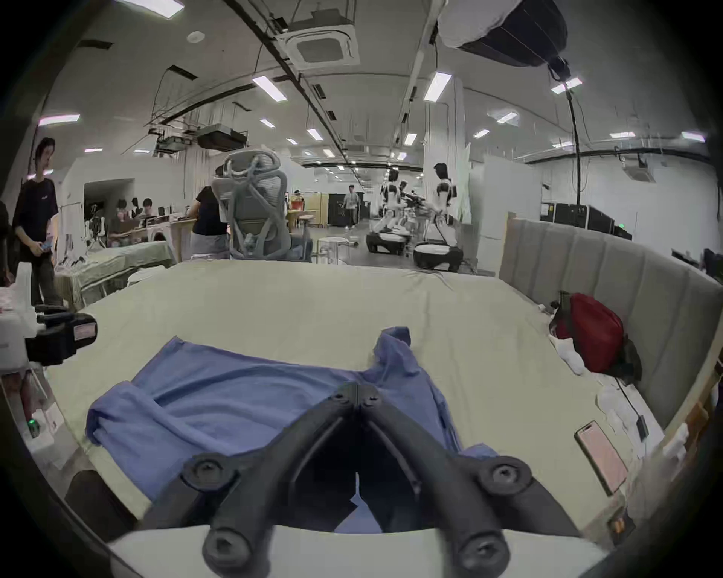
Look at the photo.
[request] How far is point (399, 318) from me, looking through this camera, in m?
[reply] ~0.594 metres
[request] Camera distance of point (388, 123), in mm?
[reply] ~5890 millimetres
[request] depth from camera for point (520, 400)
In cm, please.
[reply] ~29.4 centimetres
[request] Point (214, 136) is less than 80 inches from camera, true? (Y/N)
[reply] N
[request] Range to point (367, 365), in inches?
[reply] ~16.0 inches
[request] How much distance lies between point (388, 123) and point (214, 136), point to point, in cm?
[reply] ~561.6 centimetres
